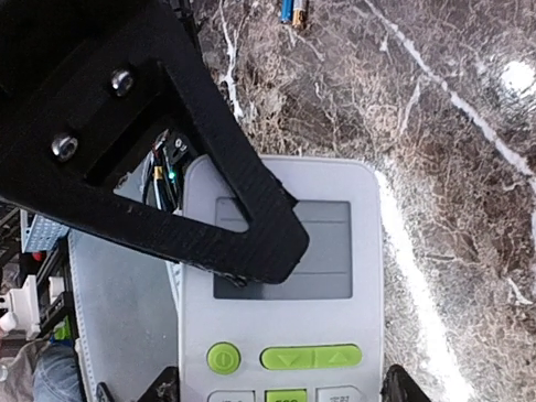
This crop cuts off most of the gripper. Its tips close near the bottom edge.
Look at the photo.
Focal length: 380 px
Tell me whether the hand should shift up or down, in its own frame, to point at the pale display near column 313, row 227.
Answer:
up
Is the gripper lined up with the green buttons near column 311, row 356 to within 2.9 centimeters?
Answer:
yes
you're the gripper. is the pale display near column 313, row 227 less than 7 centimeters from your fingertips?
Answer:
yes
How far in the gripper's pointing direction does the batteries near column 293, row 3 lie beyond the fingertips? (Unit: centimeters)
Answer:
~27.5 centimeters
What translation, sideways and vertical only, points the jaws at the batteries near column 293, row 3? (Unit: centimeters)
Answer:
1.0 centimeters to the right; 10.8 centimeters up
